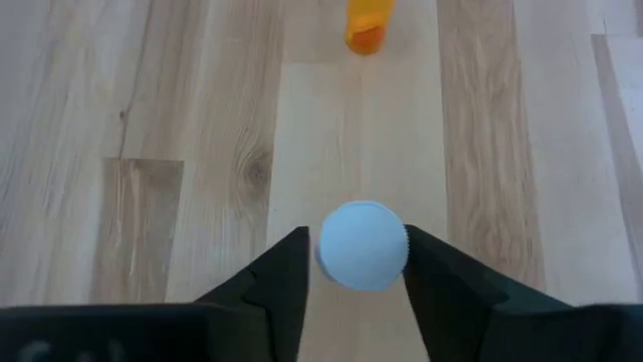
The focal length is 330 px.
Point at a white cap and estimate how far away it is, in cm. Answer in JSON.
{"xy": [363, 246], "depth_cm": 9.4}
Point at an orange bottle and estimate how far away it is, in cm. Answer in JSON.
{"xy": [374, 19], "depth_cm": 15.8}
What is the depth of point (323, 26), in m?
0.184
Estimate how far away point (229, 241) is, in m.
0.153
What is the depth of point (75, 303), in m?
0.144
